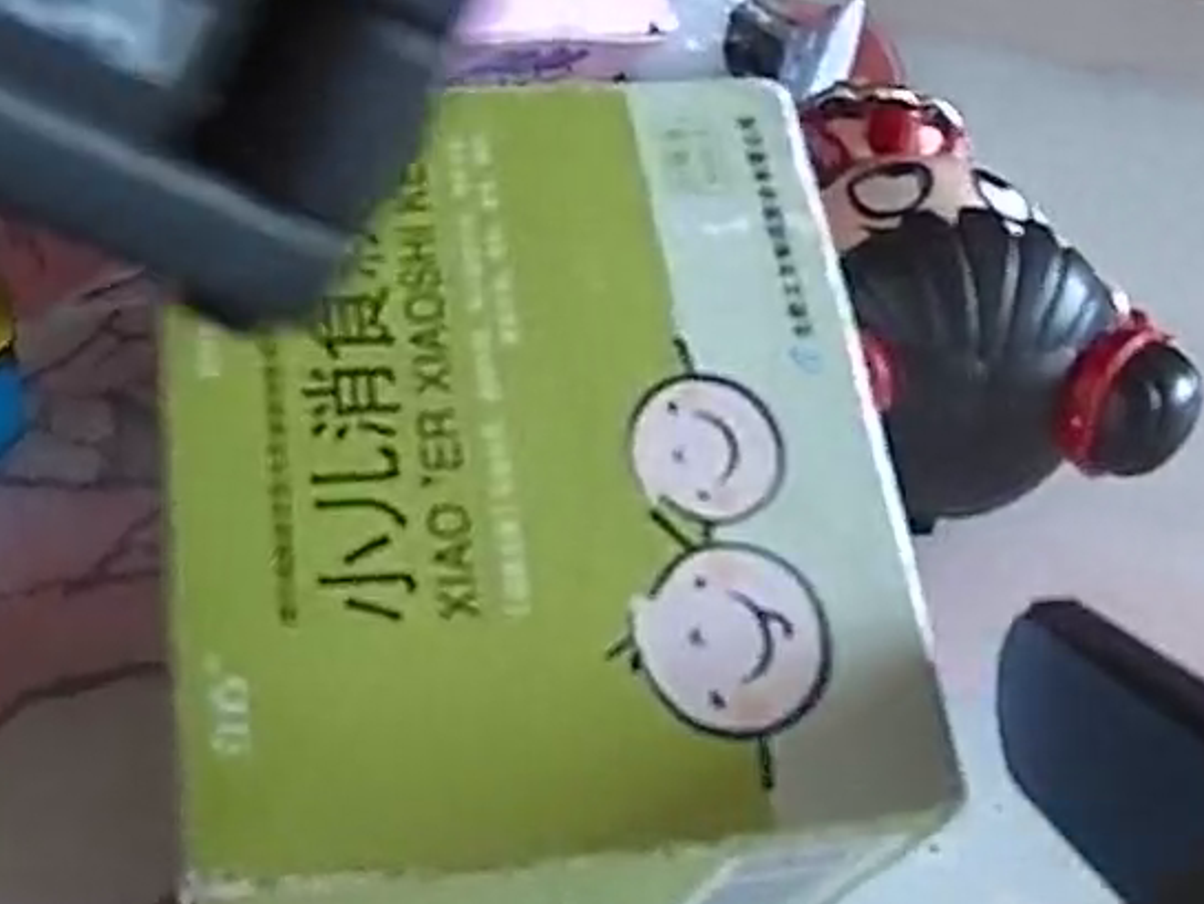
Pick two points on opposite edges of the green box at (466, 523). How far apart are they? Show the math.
Real size ≈ 6.3 cm
Edge pixels: (166, 552), (894, 482)
Size in pixels = sqrt((894 - 166)^2 + (552 - 482)^2) = 731 px
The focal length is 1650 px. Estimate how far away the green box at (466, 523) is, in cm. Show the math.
Depth = focal length * real size / size in pixels = 1650 * 6.3 / 731 = 14.2 cm
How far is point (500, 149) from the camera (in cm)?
15.8
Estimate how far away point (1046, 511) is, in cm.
22.4
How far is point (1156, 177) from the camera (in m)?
0.318
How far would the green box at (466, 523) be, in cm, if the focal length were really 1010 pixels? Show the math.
Depth = focal length * real size / size in pixels = 1010 * 6.3 / 731 = 8.7 cm
